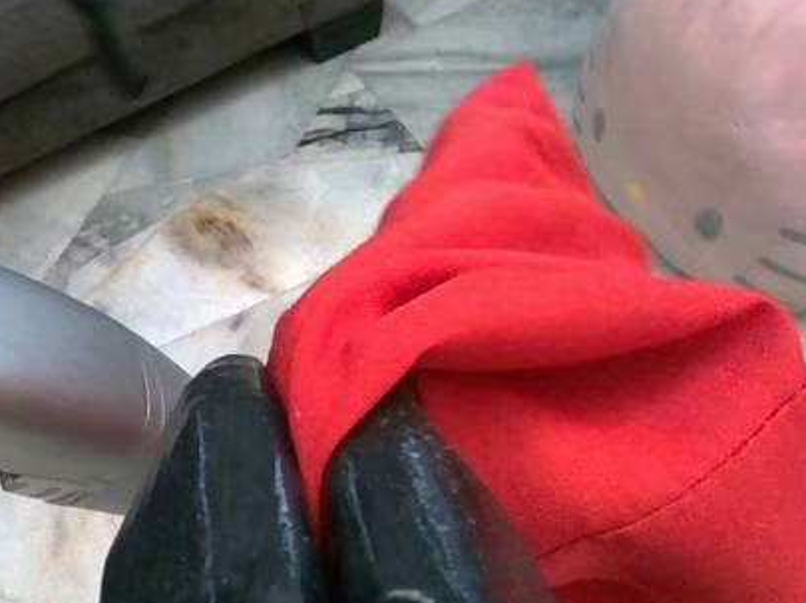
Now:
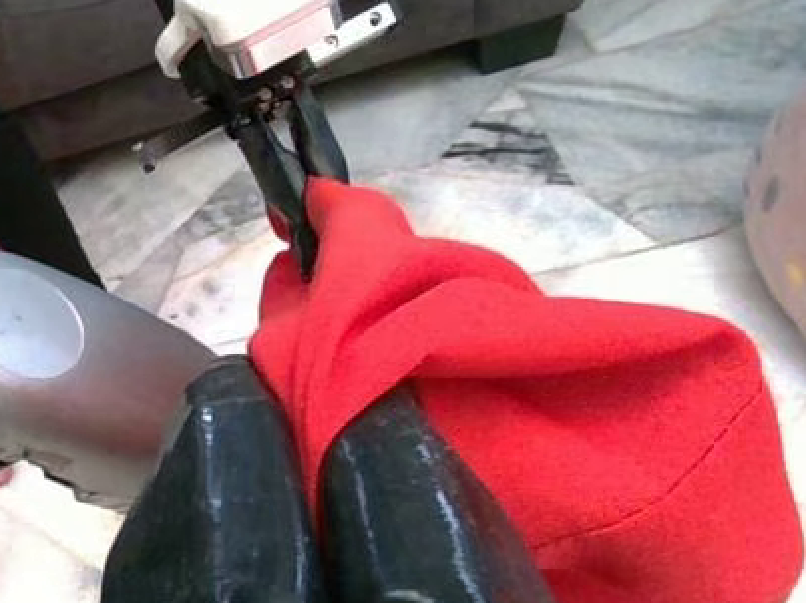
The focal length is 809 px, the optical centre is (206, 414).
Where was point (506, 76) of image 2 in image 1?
[340, 62]
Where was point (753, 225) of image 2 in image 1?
[590, 157]
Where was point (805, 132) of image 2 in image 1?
[613, 60]
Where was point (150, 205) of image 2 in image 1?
[25, 242]
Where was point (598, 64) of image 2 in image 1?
[421, 38]
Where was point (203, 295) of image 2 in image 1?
hidden
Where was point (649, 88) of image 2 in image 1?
[472, 52]
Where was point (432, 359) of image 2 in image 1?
on the gripper
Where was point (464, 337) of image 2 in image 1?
moved
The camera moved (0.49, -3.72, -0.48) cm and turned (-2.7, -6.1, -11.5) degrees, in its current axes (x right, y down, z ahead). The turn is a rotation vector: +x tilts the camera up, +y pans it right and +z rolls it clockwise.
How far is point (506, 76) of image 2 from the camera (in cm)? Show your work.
Match in image 1: (340, 62)
Lens distortion: small
With the camera's turn undone = (340, 62) rotated by (2.7, 6.1, 11.5) degrees = (510, 50)
Parallax in y = 50 − 76 = -26 px
Pixels from centre = 50 − 414 = -364 px
Depth = (focal length × move down − pixels from centre × move ahead) ÷ parallax = (809 × (-3.72) − (-364) × (-0.48)) ÷ (-26) = (-3009.48 − 174.72) ÷ (-26) = -3184.2 ÷ (-26) = 122.5 cm
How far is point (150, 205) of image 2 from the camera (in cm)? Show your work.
Match in image 1: (25, 242)
Lens distortion: small
With the camera's turn undone = (25, 242) rotated by (2.7, 6.1, 11.5) degrees = (153, 181)
Parallax in y = 181 − 205 = -24 px
Pixels from centre = 181 − 414 = -233 px
Depth = (focal length × move down − pixels from centre × move ahead) ÷ parallax = (809 × (-3.72) − (-233) × (-0.48)) ÷ (-24) = (-3009.48 − 111.84) ÷ (-24) = -3121.32 ÷ (-24) = 130.1 cm
